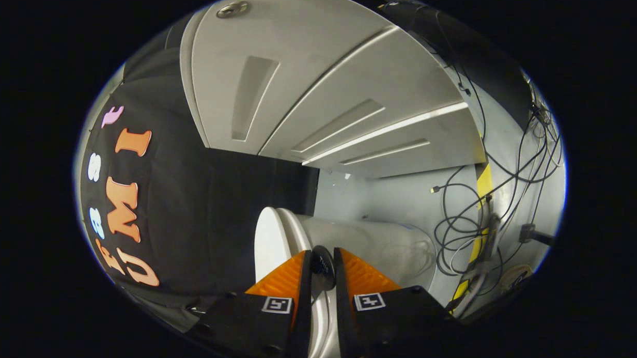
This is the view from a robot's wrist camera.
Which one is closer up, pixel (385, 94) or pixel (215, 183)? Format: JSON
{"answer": "pixel (385, 94)"}

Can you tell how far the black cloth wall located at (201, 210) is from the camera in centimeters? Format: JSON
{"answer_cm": 66.7}

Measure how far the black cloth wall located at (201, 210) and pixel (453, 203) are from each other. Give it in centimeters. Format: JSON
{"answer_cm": 92.9}

